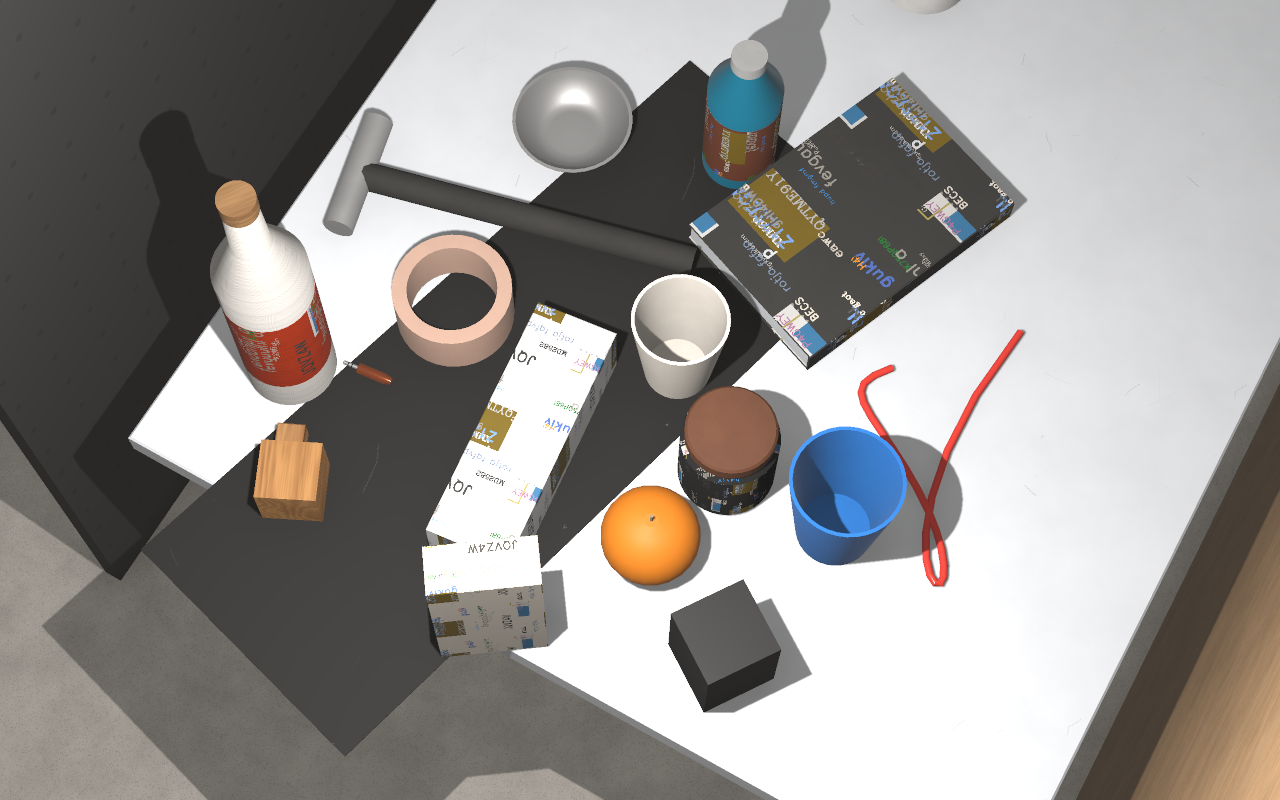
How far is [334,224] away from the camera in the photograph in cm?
188.6

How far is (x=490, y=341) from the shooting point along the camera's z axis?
183.7 centimetres

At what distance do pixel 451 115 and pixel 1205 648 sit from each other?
0.804m

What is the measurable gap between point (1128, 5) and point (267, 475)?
89.0 cm

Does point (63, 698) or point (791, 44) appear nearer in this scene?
point (791, 44)

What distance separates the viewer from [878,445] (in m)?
1.723

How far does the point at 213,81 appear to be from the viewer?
2.016 metres

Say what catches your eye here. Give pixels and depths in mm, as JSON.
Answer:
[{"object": "block", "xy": [723, 645], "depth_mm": 1681}, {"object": "cup", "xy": [844, 492], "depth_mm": 1810}]

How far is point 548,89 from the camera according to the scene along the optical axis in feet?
6.370

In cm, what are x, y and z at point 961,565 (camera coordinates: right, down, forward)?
(26.4, 13.6, 179.7)

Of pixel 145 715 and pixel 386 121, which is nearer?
pixel 386 121

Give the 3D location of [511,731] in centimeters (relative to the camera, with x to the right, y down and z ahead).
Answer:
(-13.8, 35.6, 235.3)

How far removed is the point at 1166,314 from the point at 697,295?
415mm

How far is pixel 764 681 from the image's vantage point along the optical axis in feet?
5.748

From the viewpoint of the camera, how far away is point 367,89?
2379mm

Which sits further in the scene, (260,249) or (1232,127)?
(1232,127)

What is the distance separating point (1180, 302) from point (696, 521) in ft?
1.570

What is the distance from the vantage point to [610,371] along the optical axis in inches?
72.58
